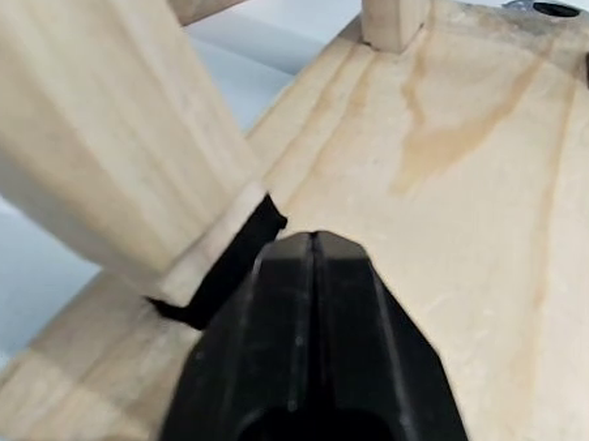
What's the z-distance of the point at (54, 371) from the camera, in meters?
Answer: about 0.08 m
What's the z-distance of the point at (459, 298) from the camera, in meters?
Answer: about 0.10 m
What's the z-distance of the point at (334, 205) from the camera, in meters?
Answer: about 0.12 m
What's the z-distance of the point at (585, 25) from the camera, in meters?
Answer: about 0.19 m
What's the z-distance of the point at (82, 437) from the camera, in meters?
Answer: about 0.08 m
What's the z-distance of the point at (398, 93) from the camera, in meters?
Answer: about 0.16 m
